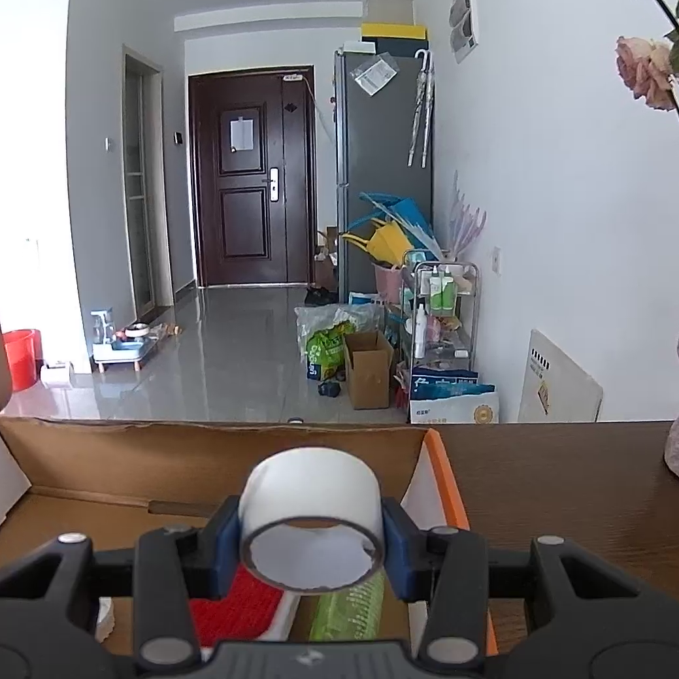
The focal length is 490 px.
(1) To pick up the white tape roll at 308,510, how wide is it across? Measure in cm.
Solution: About 3.5 cm.
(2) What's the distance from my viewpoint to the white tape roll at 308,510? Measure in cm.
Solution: About 11.6 cm.
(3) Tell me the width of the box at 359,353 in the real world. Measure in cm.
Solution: About 19.3 cm.
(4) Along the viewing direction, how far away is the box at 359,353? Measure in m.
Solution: About 2.089 m.
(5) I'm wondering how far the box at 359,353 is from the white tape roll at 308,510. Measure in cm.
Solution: About 199.5 cm.
